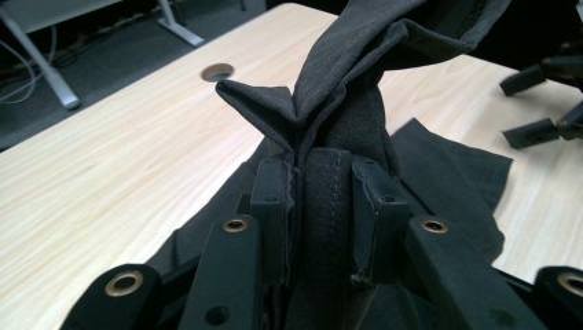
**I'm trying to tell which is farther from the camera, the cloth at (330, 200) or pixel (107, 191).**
pixel (107, 191)

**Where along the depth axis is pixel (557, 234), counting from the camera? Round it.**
26 cm

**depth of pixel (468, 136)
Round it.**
35 cm

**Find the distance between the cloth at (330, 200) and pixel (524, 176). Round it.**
31 cm

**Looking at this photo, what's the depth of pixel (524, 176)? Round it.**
31 cm

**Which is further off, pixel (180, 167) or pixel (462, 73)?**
pixel (462, 73)

